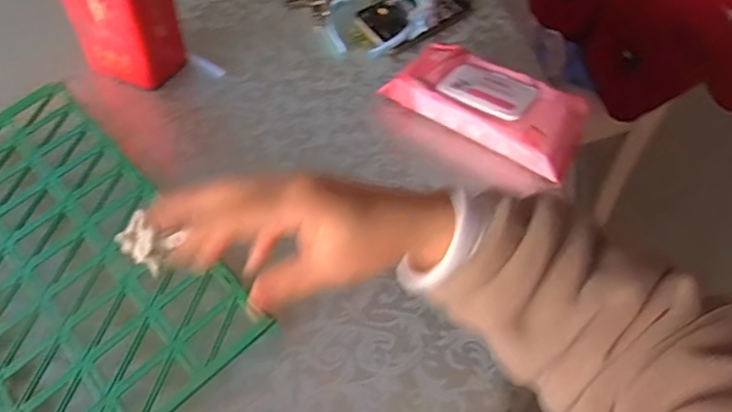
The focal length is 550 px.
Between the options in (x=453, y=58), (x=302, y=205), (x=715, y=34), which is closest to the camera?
(x=302, y=205)

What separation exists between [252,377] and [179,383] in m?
0.06

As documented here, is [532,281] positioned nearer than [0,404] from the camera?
Yes

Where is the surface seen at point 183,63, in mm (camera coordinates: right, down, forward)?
(-216, -168, 643)

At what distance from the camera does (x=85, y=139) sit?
530mm

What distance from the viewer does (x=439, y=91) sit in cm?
58.9

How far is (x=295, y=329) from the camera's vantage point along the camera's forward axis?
1.483 feet

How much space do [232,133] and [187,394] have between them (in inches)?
11.51

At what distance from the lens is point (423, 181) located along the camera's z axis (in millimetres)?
566

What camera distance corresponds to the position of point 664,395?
28.2 cm

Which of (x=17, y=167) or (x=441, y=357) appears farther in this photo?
(x=17, y=167)

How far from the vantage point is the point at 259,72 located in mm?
654

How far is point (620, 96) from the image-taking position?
1.08m

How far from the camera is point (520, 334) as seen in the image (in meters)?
0.33

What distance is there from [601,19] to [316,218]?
944 millimetres

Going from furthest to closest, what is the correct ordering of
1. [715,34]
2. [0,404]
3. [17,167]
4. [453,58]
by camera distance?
[715,34] > [453,58] > [17,167] > [0,404]

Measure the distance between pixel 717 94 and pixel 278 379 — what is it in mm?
877

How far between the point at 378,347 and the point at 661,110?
2.811 feet

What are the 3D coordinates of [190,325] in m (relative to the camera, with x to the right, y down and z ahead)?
(-0.138, 0.093, 0.421)

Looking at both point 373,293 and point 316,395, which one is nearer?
point 316,395

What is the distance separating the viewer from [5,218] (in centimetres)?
48.5

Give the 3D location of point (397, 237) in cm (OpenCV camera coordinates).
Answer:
(1.8, 1.9, 32.0)

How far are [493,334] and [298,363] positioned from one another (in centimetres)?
16.5
